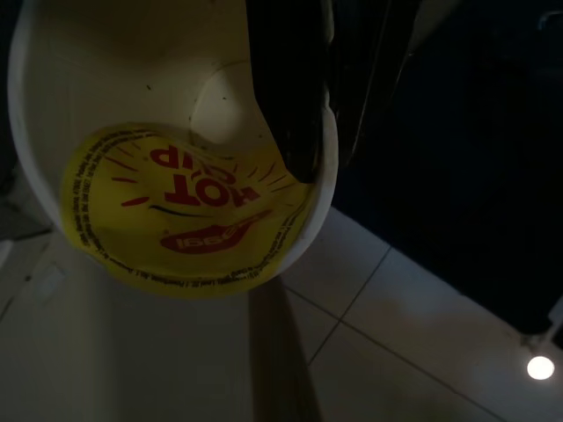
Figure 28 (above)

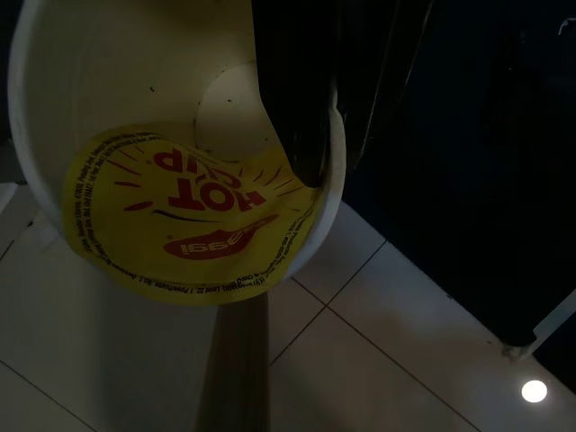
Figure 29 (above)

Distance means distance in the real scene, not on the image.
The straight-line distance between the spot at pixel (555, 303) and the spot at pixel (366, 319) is 366 millimeters.
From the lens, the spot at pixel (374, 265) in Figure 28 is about 696 millimeters away.
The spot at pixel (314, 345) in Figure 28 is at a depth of 724 millimeters.
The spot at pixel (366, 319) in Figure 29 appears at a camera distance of 739 millimeters.
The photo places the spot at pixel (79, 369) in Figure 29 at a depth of 834 millimeters.
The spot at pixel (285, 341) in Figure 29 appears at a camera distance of 765 millimeters.
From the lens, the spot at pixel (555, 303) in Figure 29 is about 694 millimeters away.
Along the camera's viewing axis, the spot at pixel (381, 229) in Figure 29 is 700 millimeters out.
